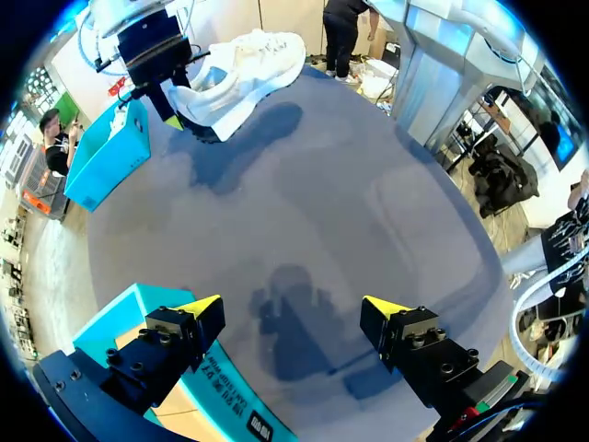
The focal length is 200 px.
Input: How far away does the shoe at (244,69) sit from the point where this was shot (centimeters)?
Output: Around 21.2 cm
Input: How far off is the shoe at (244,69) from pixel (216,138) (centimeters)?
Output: Around 11.8 cm
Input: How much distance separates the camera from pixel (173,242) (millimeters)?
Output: Around 337 mm
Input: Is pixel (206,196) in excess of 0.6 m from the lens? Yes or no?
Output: No
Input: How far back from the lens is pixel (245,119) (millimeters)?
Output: Around 272 mm
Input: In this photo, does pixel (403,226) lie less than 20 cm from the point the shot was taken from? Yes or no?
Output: No
